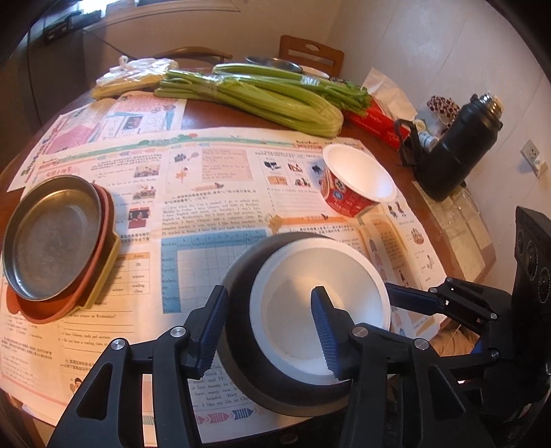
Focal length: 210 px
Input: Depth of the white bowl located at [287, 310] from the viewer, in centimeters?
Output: 16.4 cm
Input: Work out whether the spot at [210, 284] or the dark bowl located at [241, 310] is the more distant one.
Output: The spot at [210, 284]
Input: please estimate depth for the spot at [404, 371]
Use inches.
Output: 2.3 in
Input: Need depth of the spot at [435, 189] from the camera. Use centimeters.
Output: 35.8 cm
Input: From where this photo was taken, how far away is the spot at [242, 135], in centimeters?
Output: 30.7 cm
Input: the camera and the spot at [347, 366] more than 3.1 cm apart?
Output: Yes
